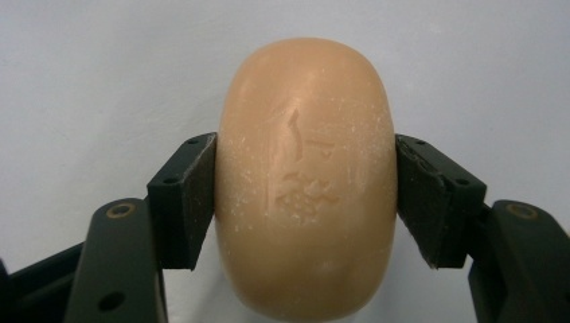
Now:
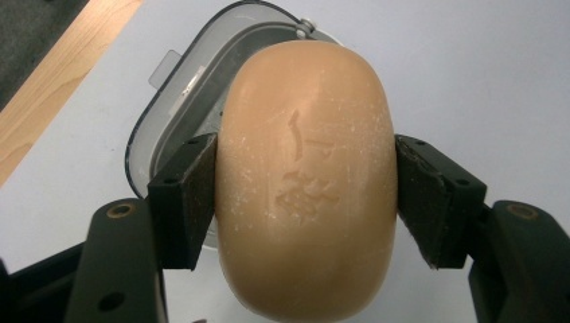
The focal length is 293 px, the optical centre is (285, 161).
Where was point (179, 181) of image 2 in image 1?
on the gripper
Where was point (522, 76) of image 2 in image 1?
out of view
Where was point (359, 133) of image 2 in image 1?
moved
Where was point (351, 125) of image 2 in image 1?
moved
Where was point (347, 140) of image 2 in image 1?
moved
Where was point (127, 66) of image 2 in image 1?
out of view
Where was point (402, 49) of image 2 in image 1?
out of view
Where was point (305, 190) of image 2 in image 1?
moved
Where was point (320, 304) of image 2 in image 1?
moved
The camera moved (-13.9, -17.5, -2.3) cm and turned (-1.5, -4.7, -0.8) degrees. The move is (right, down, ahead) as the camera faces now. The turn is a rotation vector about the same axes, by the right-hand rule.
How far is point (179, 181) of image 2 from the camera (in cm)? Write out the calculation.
Match in image 1: it moves with the camera, so can't triangulate
Depth by eye ≈ 7.3 cm
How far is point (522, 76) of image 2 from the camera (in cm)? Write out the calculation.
Match in image 1: out of view, so can't triangulate
Depth by eye ≈ 18.4 cm
